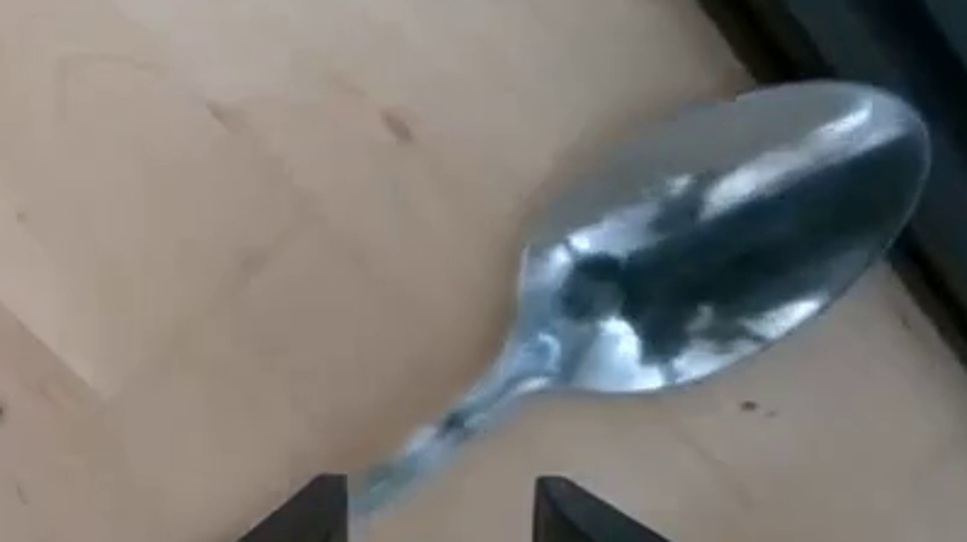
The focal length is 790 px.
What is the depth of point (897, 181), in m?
0.096
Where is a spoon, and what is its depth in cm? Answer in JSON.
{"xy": [696, 256], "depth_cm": 10.2}
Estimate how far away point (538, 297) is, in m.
0.111
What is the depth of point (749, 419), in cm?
12.3
